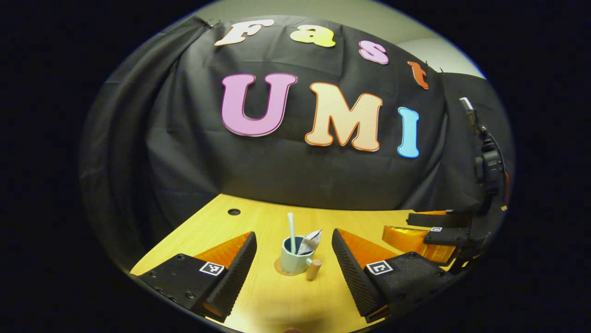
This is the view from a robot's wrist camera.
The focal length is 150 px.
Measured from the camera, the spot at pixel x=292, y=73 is 52 centimetres away.
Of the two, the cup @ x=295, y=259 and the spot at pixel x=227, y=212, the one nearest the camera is the cup @ x=295, y=259.
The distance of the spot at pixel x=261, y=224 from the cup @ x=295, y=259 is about 26 centimetres.
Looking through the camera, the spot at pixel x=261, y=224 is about 49 centimetres away.
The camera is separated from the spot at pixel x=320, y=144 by 59 centimetres.
